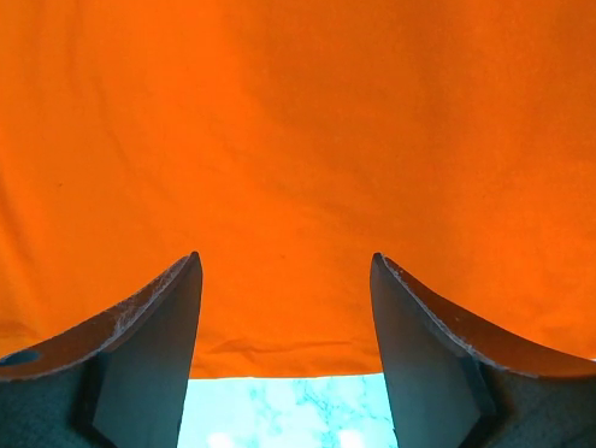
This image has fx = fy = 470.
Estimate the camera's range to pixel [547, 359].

I'd estimate 7.3 cm.

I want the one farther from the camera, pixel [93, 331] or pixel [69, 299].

Pixel [69, 299], it's more distant.

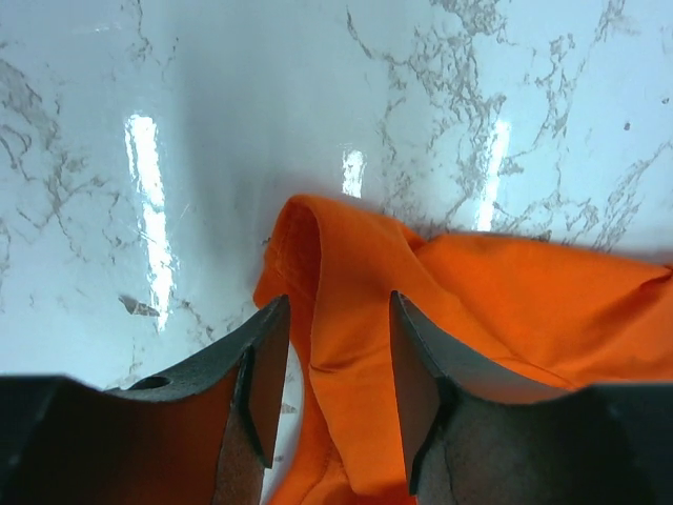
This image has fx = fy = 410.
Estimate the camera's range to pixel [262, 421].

I'd estimate 9.8 cm.

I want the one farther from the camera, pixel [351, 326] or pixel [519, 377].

Pixel [351, 326], it's more distant.

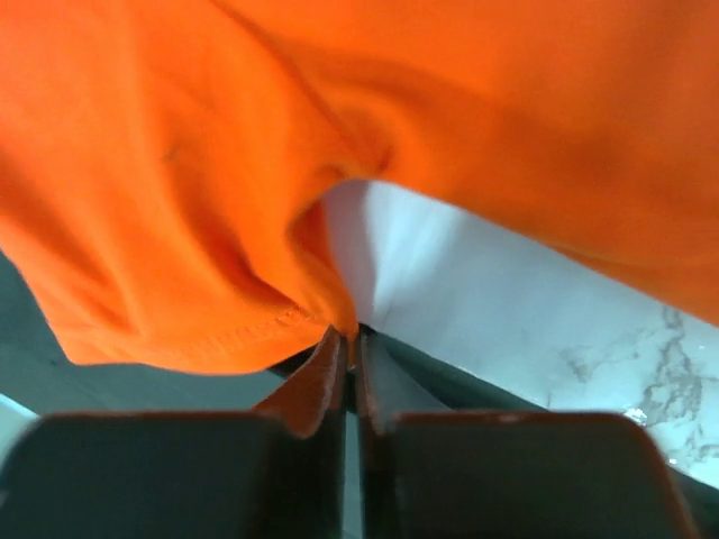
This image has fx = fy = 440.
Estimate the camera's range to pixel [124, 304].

I'd estimate 15.4 cm.

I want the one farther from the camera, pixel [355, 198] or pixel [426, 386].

Pixel [426, 386], it's more distant.

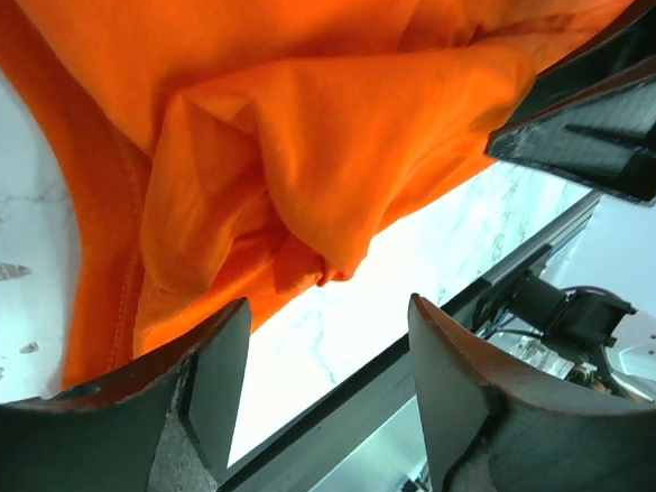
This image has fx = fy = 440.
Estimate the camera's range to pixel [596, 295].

I'd estimate 53.7 cm.

